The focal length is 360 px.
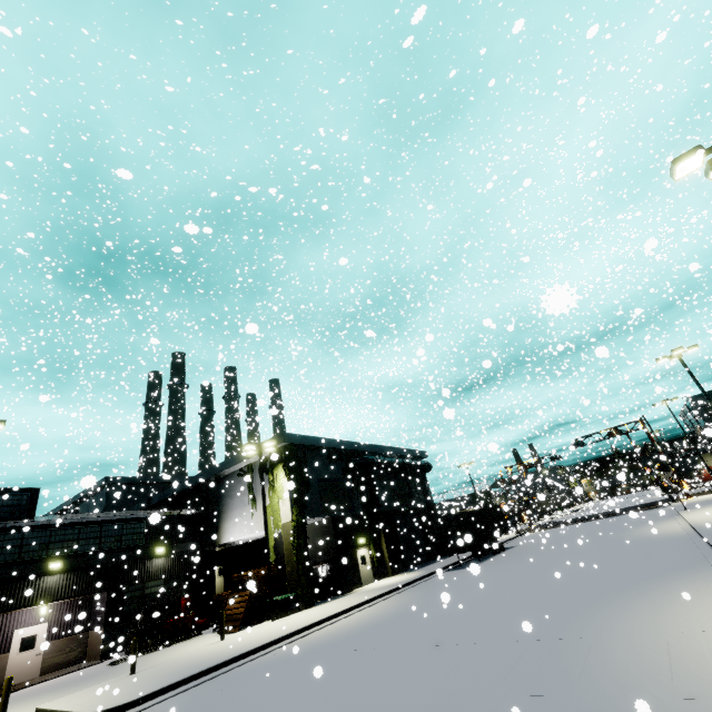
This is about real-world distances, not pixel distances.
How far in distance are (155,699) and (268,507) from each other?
47.5ft

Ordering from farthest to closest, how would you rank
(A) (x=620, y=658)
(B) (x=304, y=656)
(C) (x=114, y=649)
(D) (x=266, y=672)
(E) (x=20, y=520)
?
(E) (x=20, y=520)
(C) (x=114, y=649)
(B) (x=304, y=656)
(D) (x=266, y=672)
(A) (x=620, y=658)

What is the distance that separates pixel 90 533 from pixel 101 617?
4917 millimetres

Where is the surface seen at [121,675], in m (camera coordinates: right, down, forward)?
(-9.49, 12.96, 14.43)

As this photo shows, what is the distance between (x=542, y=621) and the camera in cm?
1006

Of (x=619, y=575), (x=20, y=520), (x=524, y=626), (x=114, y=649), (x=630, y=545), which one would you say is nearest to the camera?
(x=524, y=626)

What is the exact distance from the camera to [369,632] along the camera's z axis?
13.4 m

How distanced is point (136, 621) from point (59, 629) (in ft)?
13.1

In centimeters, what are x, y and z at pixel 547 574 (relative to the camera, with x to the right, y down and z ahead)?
(886, 1009, 1644)

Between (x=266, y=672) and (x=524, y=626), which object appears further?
(x=266, y=672)

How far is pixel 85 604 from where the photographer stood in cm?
2236

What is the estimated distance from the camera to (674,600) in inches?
366

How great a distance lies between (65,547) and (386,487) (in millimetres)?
24027

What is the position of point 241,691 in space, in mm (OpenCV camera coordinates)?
(-3206, 9429, 10008)

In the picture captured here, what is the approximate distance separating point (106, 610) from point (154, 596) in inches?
113

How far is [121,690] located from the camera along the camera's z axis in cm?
1208

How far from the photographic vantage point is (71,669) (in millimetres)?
19688

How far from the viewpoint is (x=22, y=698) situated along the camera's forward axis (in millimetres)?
15438

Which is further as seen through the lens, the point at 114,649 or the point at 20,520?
the point at 20,520

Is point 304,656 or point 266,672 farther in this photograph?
point 304,656

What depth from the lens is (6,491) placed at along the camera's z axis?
888 inches

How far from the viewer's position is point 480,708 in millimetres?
6199

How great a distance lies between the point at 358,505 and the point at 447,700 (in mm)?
23833
